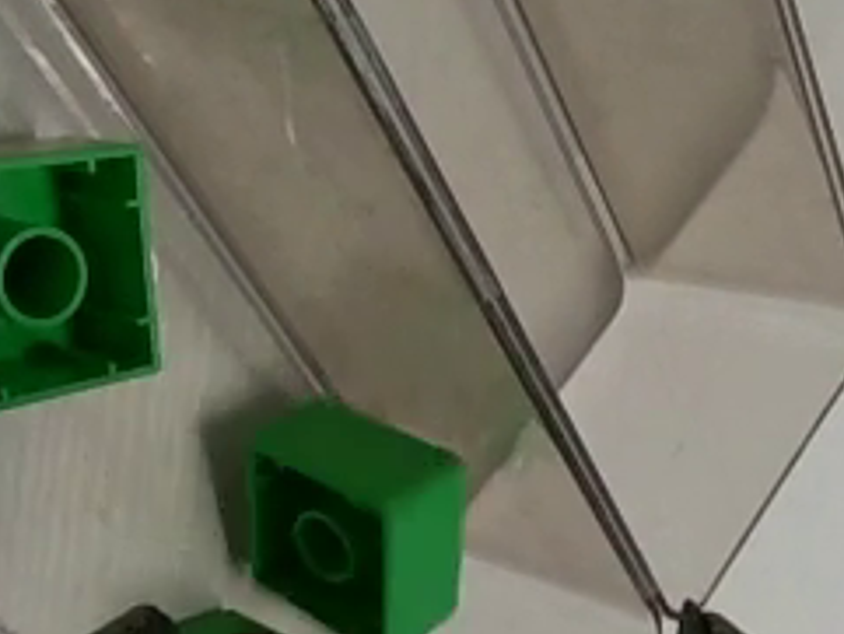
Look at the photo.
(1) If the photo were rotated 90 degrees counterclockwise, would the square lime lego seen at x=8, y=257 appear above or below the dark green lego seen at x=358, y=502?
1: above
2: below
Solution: 2: below
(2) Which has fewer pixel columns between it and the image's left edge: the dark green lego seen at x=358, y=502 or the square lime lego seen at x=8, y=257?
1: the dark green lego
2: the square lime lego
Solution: 2: the square lime lego
